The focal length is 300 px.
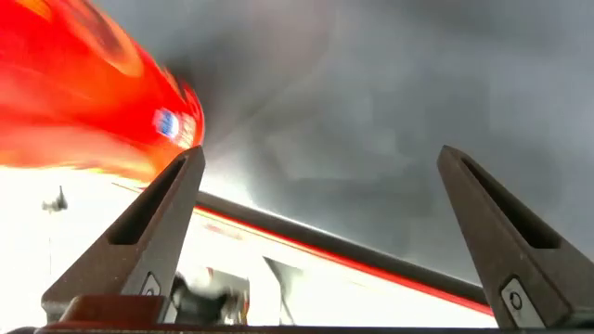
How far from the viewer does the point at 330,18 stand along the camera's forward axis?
18.7cm

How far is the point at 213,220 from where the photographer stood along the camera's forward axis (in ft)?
0.58

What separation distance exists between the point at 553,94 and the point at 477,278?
0.378ft

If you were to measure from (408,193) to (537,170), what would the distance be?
7.3 cm

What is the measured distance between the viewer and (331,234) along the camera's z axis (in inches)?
6.75

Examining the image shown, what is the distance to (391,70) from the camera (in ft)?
0.59

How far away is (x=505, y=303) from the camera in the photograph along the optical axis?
82 mm

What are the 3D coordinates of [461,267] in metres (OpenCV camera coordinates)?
(0.090, 0.054, 0.164)

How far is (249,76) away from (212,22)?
0.04m

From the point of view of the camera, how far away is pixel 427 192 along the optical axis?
0.17 metres

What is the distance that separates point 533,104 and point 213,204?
19.5 cm

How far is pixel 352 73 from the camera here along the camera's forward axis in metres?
0.18

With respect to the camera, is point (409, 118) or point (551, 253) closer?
point (551, 253)

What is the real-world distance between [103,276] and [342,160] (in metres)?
0.13

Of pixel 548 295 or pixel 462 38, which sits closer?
pixel 548 295

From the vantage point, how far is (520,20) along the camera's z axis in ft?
0.60

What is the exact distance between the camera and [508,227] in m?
0.08

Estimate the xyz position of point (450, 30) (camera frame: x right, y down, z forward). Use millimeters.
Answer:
(94, -84, 183)

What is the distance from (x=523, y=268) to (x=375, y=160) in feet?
0.34

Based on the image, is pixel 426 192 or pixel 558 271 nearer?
pixel 558 271

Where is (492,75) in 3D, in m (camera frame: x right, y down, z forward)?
(0.116, -0.055, 0.178)
